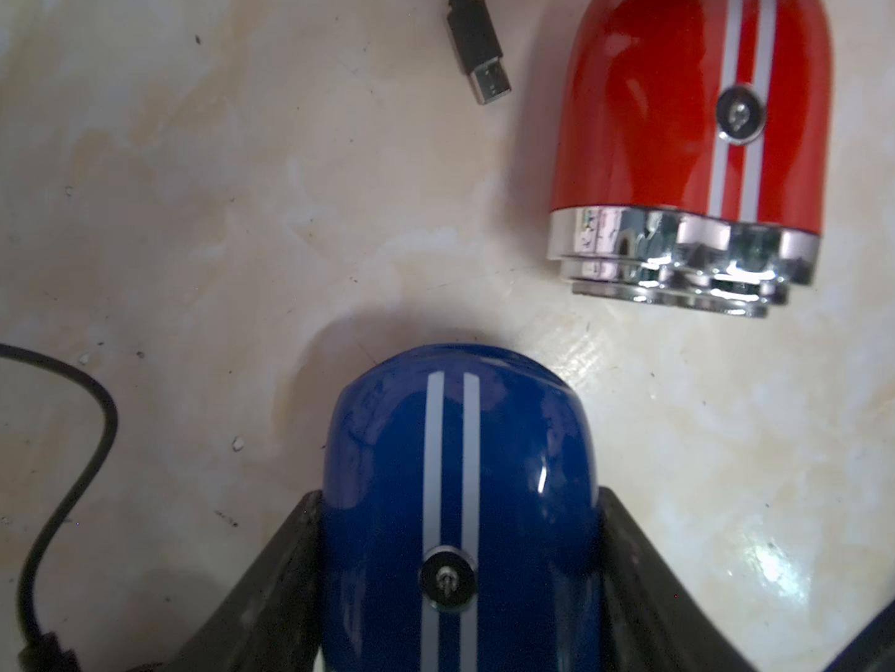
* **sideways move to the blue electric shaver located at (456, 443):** 0.001 m right
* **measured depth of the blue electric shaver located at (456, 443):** 0.068 m
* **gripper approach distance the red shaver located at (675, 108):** 0.022 m
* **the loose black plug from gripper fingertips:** 0.105 m
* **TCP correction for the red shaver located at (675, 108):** 0.043 m right / 0.081 m up
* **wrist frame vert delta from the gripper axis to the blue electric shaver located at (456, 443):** 0.036 m up
